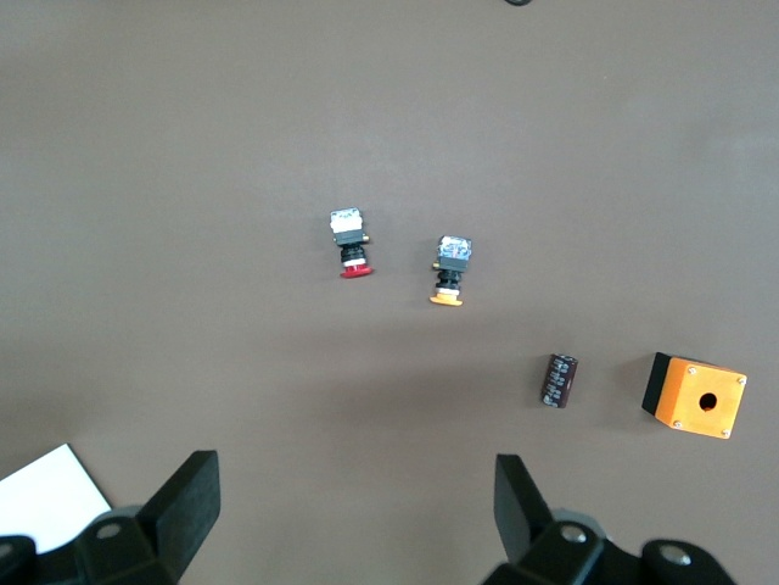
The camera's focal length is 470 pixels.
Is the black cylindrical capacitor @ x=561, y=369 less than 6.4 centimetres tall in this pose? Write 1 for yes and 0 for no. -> 1
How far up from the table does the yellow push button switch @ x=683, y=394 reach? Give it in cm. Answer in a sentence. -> I'd say 6.7 centimetres.
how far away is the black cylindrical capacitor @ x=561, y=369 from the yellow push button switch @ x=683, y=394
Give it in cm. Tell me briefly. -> About 13.4 centimetres, straight-line.
